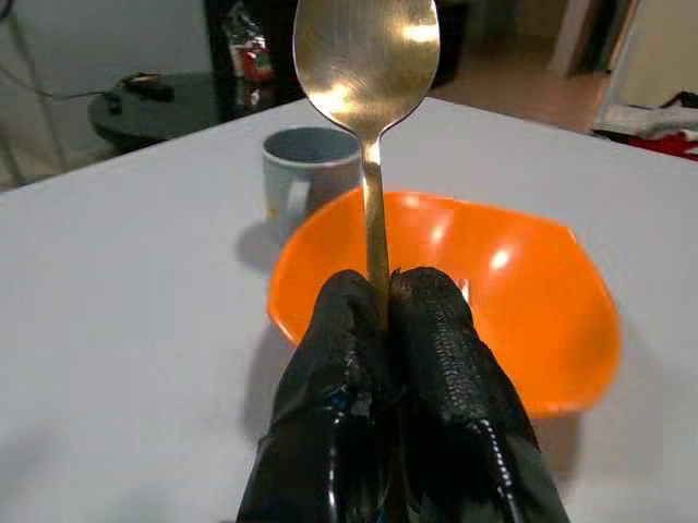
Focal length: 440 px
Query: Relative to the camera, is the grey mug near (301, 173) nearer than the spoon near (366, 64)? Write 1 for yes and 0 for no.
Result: 0
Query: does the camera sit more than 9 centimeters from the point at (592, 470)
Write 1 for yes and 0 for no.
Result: 1
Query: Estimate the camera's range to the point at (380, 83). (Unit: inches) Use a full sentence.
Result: The range from the camera to the point at (380, 83) is 4.9 inches.
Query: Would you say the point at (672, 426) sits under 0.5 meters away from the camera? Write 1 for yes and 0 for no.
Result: 1
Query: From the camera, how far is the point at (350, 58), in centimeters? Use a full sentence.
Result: In camera coordinates, the point at (350, 58) has a depth of 12.4 centimeters.
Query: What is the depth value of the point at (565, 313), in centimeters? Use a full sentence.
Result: Looking through the camera, the point at (565, 313) is about 25.7 centimeters away.
